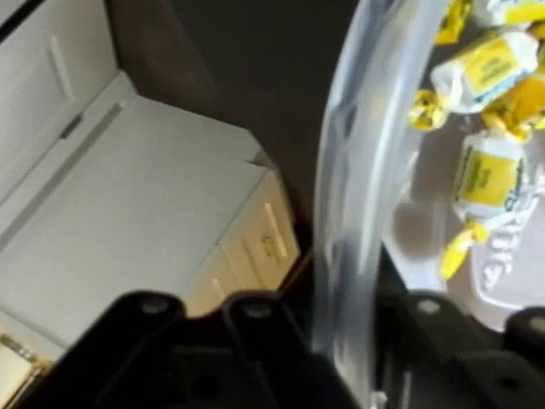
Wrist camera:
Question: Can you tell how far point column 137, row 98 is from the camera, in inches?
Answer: about 90.2 in

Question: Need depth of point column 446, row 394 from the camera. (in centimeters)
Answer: about 10.9 cm

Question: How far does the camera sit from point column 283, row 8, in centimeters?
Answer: about 48.9 cm

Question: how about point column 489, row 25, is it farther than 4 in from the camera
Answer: yes

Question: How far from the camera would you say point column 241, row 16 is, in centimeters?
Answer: about 52.0 cm

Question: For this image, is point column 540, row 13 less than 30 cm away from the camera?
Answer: yes

